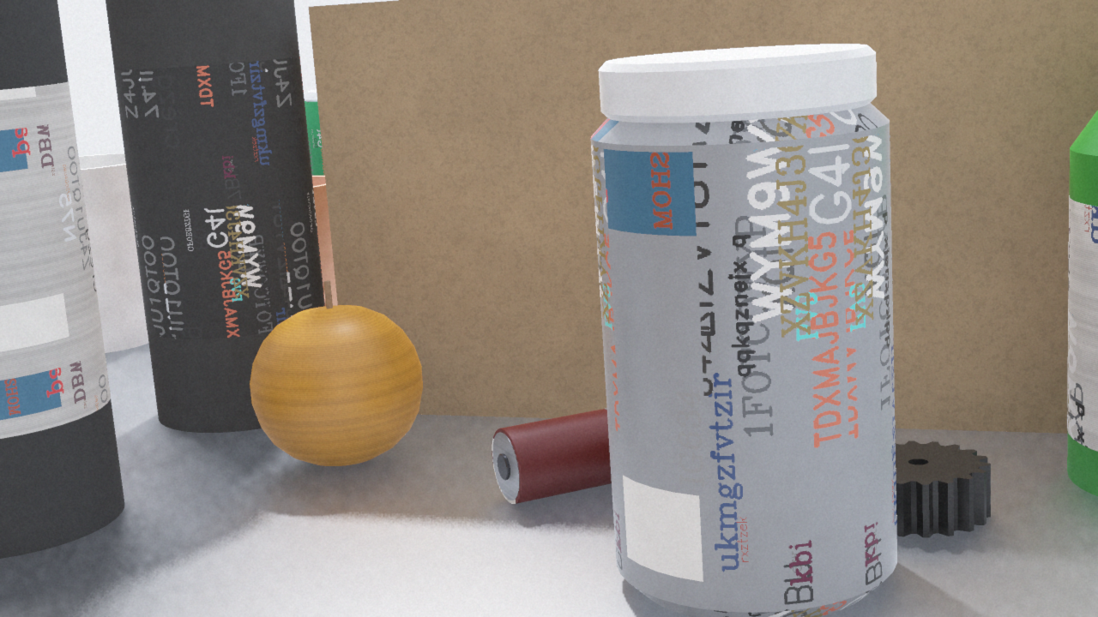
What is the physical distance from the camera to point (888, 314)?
1.264 ft

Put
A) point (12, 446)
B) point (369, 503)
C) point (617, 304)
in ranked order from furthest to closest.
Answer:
1. point (369, 503)
2. point (12, 446)
3. point (617, 304)

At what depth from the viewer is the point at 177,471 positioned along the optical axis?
554 millimetres

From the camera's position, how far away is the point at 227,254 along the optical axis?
1.930 ft

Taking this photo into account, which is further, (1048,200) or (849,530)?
(1048,200)

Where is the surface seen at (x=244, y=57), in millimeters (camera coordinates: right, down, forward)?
(-121, -100, 578)

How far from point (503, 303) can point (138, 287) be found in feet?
0.885

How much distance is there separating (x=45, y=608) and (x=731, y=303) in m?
0.224

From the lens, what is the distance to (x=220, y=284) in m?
0.590

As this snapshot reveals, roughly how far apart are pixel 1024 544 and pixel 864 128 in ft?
0.473

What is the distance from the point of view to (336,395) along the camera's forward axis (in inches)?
20.35

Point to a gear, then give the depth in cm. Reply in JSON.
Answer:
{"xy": [940, 489], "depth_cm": 43.8}

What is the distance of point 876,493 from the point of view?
1.270ft

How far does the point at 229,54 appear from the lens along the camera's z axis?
575mm

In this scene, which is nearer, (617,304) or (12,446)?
(617,304)

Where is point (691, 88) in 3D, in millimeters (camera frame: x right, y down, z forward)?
(35, -54, 358)

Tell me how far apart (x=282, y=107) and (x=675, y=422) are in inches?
11.09

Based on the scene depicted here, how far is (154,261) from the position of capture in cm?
59.7
